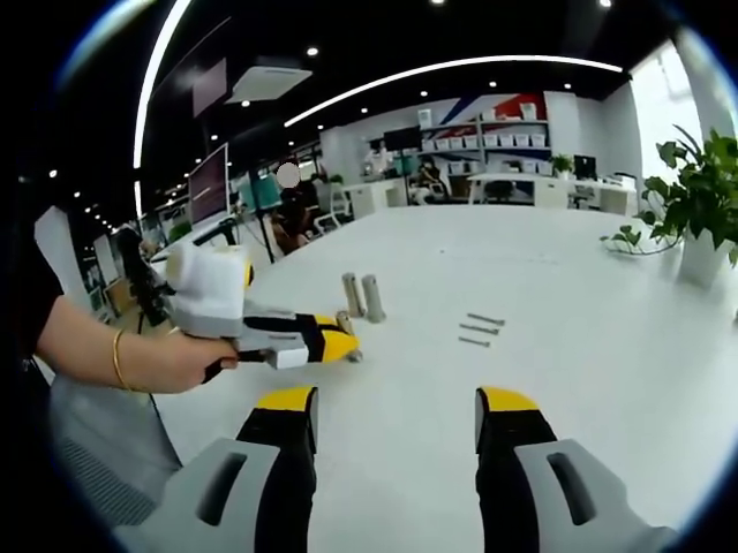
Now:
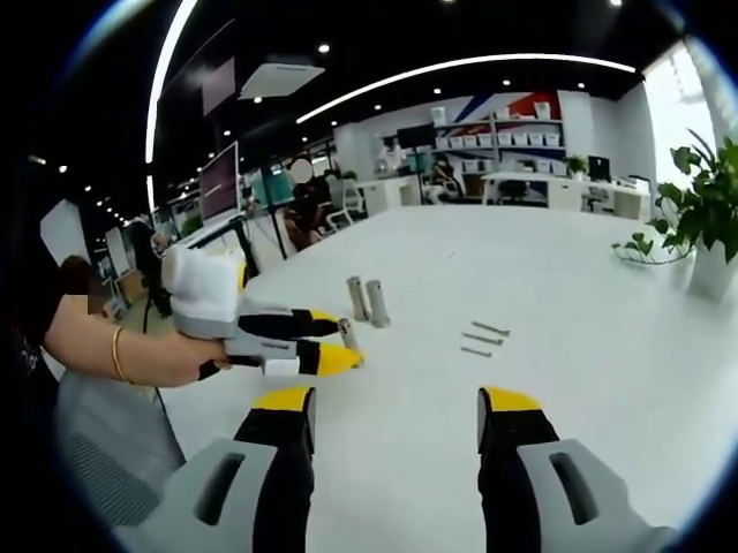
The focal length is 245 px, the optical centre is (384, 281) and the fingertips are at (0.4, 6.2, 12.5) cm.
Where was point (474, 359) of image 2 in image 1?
[471, 349]
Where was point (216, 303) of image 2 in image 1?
[223, 300]
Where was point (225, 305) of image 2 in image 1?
[232, 302]
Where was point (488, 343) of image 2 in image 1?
[485, 333]
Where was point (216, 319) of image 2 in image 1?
[223, 317]
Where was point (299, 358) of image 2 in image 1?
[307, 348]
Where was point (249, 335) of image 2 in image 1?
[257, 331]
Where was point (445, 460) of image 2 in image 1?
[442, 454]
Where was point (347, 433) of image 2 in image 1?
[349, 427]
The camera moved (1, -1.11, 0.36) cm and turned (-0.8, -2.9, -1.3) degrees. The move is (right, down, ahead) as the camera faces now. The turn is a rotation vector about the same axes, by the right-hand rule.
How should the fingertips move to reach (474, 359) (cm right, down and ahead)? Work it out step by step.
In image 1: (471, 349)
Lens distortion: too large to triangulate
Depth by eye: about 25.3 cm
Right of the camera: about 10.1 cm
Down from the camera: about 8.7 cm
Offset = (right, down, depth) - fingertips = (10.1, 8.7, 25.3) - (0.4, 6.2, 12.5) = (9.7, 2.5, 12.8) cm
Between the fingers? no
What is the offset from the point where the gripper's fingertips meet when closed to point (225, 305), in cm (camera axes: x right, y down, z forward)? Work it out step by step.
In image 1: (232, 302)
Lens distortion: too large to triangulate
Depth by eye: about 15.9 cm
Right of the camera: about -12.2 cm
Down from the camera: about 1.9 cm
Offset = (right, down, depth) - fingertips = (-12.2, 1.9, 15.9) - (0.4, 6.2, 12.5) = (-12.6, -4.3, 3.4) cm
Between the fingers? no
